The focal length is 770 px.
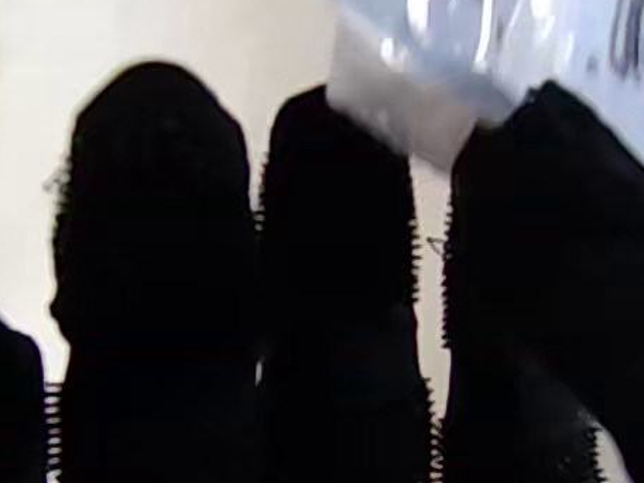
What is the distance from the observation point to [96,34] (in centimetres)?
56.7

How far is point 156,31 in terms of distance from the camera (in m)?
0.57

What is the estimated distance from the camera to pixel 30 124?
0.56m

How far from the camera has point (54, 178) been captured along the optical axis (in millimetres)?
559

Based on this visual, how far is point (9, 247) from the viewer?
54.9 cm

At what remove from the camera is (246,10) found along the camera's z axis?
0.58 meters

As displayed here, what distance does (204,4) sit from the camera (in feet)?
1.90

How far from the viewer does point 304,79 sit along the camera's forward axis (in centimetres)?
59.1
